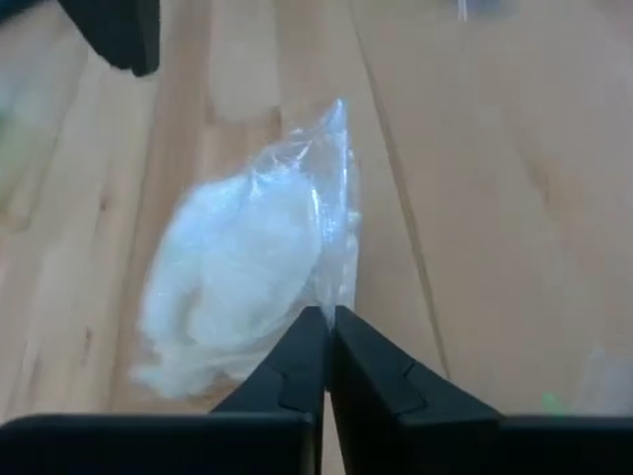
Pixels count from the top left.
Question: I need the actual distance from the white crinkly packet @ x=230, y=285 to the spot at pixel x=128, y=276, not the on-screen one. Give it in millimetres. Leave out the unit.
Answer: 79

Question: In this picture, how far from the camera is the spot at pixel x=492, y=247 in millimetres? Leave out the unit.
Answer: 139

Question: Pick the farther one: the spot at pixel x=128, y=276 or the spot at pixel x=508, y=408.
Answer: spot at pixel x=128, y=276

